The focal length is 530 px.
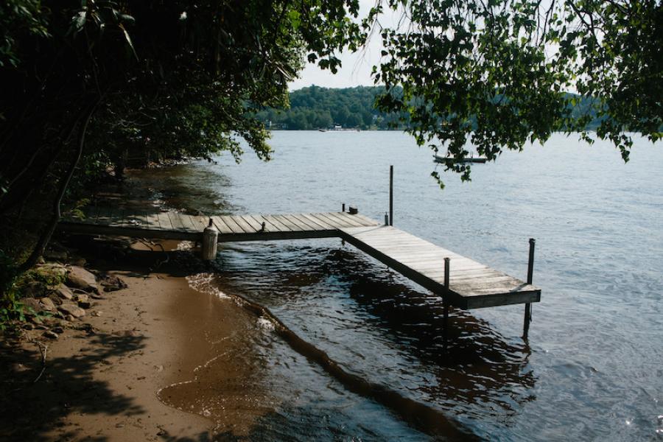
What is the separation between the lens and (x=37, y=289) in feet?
27.4

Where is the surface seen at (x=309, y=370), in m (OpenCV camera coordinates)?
(-0.35, 2.36, 8.30)

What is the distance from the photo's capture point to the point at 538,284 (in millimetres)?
15133

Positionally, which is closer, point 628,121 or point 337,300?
point 628,121

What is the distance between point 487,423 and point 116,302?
681cm

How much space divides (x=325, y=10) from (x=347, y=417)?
551 cm

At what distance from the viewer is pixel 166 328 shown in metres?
9.04

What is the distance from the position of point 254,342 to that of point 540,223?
67.5 ft

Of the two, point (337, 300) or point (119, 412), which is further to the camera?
point (337, 300)

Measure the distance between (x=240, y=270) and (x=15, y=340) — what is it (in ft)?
23.5

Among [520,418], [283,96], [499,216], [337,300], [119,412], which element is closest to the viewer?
[119,412]

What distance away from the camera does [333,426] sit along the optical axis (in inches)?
264

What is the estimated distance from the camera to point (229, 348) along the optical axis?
8656mm

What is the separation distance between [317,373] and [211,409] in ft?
6.91

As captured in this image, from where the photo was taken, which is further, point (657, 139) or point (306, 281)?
point (306, 281)

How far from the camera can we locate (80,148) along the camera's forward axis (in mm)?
6539

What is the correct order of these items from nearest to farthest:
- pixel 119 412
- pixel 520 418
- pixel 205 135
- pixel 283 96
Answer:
1. pixel 119 412
2. pixel 520 418
3. pixel 283 96
4. pixel 205 135

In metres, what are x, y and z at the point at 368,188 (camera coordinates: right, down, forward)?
(2.74, -2.36, 38.94)

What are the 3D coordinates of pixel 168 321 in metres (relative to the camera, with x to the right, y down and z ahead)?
(-2.90, 1.78, 9.37)

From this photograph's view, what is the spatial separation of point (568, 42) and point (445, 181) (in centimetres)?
3789

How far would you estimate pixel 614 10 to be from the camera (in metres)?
6.33

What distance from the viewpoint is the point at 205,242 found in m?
13.1

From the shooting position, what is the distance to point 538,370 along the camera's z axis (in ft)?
30.2
